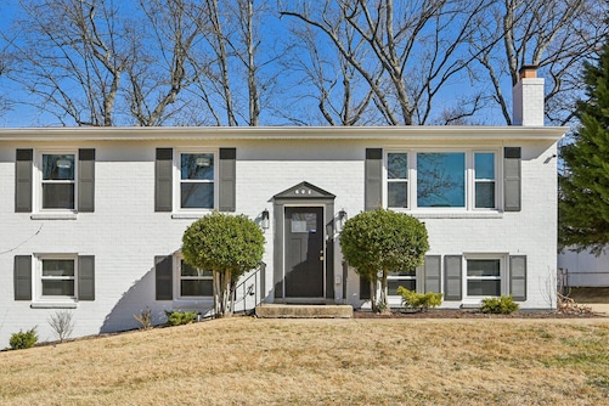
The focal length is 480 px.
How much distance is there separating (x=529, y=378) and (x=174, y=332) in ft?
20.2

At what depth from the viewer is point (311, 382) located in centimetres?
635

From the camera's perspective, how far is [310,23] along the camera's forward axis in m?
21.1

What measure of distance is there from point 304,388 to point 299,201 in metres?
5.40

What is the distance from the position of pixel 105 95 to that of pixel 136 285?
42.4 feet

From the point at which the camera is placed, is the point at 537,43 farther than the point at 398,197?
Yes

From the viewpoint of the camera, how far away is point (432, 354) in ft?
24.3

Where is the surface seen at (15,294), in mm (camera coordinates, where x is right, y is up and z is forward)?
(-6574, -2084, 10765)

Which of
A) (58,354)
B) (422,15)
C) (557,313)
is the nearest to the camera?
(58,354)

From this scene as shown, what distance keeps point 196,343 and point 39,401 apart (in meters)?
2.75

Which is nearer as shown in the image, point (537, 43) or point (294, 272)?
point (294, 272)

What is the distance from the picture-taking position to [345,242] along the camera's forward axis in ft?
33.1

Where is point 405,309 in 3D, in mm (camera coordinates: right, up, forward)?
(2235, -2358, 10833)

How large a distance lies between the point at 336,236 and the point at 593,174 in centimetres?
941

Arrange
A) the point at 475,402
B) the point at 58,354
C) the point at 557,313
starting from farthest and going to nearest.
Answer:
the point at 557,313
the point at 58,354
the point at 475,402

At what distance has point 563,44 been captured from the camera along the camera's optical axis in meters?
20.3

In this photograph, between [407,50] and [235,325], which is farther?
[407,50]

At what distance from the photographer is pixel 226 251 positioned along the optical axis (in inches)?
379

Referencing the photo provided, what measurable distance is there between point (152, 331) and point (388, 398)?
584 centimetres

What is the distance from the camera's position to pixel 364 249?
32.1ft

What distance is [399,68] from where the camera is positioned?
2020 cm

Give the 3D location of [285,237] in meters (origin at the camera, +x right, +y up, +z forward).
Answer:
(-0.45, -0.79, 11.05)

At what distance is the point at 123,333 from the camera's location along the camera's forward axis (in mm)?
10279
